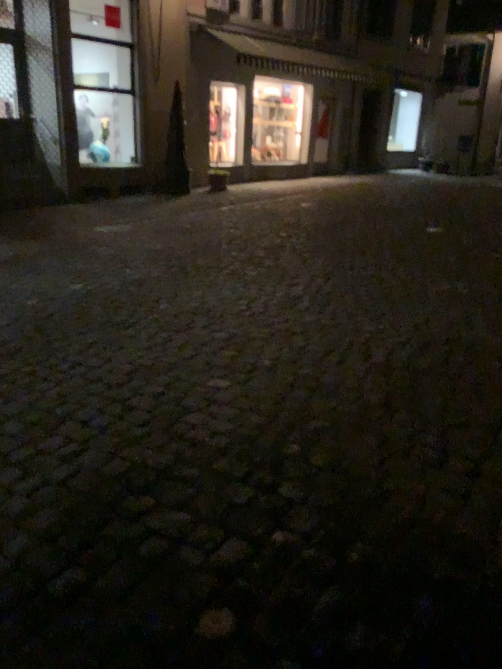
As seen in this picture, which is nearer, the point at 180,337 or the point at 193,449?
the point at 193,449

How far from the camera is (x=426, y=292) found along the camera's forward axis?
4.74 m

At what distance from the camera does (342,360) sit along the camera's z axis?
3.40 m

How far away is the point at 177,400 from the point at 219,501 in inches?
37.2

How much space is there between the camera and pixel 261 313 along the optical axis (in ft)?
14.1

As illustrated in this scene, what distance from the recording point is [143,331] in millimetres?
3990

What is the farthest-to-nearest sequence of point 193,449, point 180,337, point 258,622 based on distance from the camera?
1. point 180,337
2. point 193,449
3. point 258,622

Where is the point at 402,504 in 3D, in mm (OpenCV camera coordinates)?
(573, 666, 2055)

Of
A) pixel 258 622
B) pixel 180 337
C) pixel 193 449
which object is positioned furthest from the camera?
pixel 180 337

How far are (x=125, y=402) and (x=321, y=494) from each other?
1.29 m

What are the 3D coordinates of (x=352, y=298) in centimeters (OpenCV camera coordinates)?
(88, -25, 467)

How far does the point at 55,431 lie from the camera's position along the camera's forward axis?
270 centimetres

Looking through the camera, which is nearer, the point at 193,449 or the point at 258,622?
the point at 258,622

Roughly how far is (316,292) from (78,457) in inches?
113

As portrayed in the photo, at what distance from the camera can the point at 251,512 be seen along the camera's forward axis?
81.1 inches

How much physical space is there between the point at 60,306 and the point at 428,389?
3128 millimetres

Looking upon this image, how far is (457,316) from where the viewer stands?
4117 millimetres

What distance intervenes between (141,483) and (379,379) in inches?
59.6

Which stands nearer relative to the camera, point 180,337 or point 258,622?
point 258,622

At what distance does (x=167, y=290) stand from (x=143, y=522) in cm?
316

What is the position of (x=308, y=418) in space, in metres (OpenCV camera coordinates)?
(0.29, 0.46, 2.75)

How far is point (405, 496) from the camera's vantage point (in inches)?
82.2

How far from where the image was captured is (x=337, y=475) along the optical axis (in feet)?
7.40
